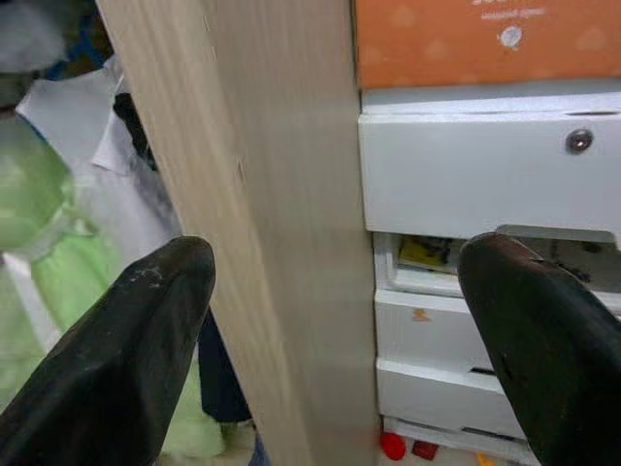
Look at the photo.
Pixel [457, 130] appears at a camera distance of 40 cm.
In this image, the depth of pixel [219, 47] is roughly 17 cm.
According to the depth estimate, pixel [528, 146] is 39 cm from the camera.
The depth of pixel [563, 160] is 38 cm.
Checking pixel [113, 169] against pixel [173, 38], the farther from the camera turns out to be pixel [113, 169].
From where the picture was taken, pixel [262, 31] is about 21 cm away.
